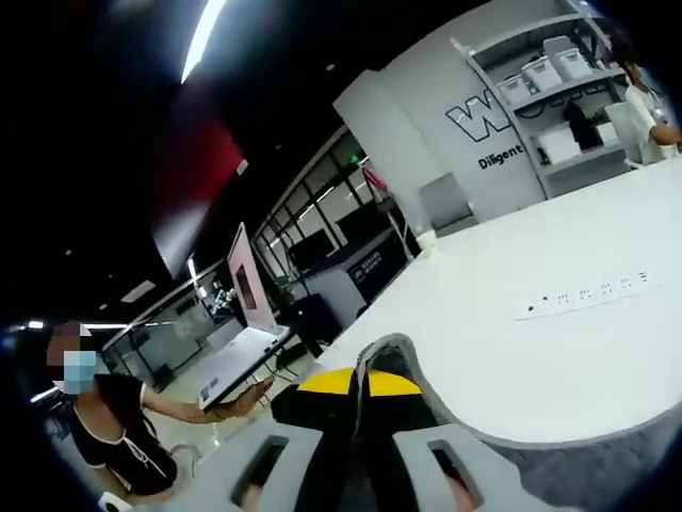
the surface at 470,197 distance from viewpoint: 2.19 metres.
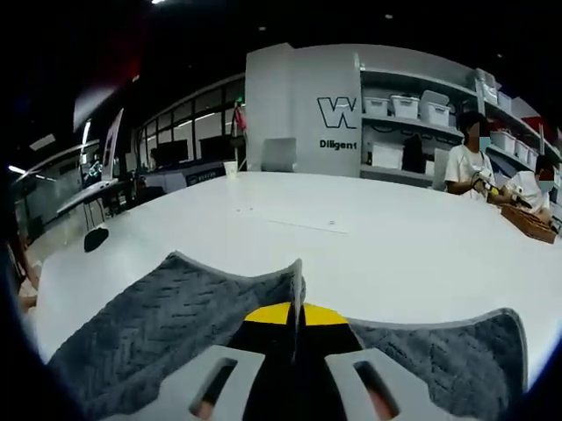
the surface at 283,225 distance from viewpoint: 0.37 metres.
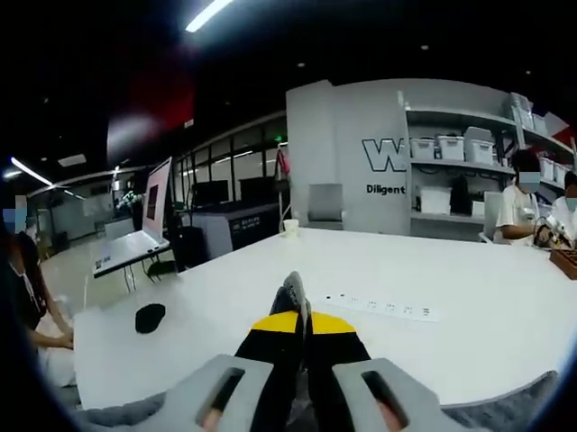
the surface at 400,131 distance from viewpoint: 2.04 metres.
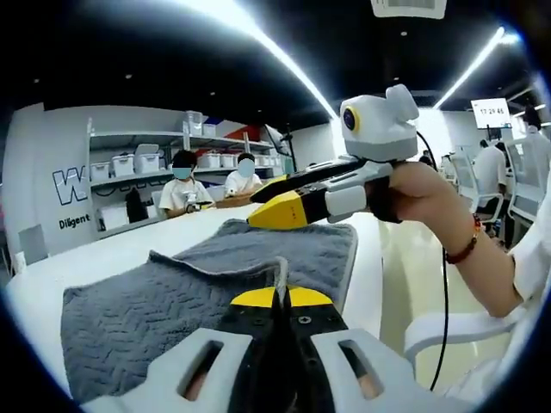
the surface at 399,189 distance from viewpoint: 0.15 metres.
